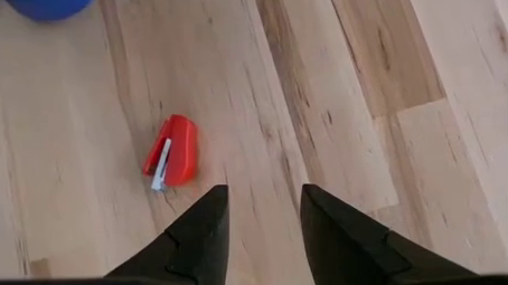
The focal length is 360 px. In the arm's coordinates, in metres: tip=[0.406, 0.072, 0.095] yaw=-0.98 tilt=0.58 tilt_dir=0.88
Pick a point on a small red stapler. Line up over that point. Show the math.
Small red stapler: at (172, 151)
Going straight down, the gripper lands at: (285, 201)
Error right in the image: about -0.061 m
Error up in the image: about 0.028 m
Image right, in the arm's axes = (cos(yaw), sin(yaw)) = (cos(-0.98), sin(-0.98)) = (0.557, -0.830)
Image up, in the arm's axes = (-sin(yaw), cos(yaw)) = (0.830, 0.557)
Move = error right * image right + error up * image up = -0.061 * (0.557, -0.830) + 0.028 * (0.830, 0.557) = (-0.011, 0.066) m
New position = tip + move = (0.406, 0.072) + (-0.011, 0.066) = (0.395, 0.138) m
Length of the move = sqrt((-0.011)^2 + 0.066^2) = 0.067 m
Lined up before moving (within 0.02 m)? 0.067 >= 0.02, so no
